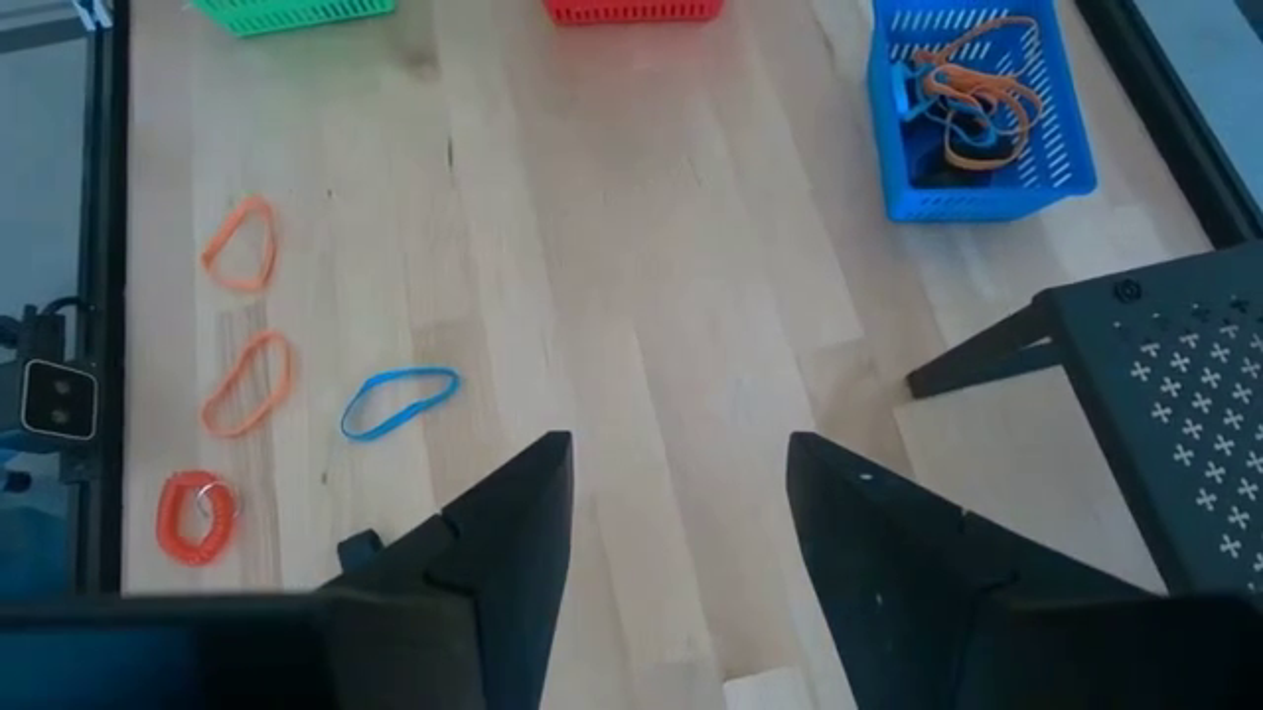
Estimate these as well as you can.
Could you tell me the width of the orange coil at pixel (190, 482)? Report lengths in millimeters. ~46 millimeters.
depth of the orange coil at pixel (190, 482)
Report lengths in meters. ~0.383 meters.
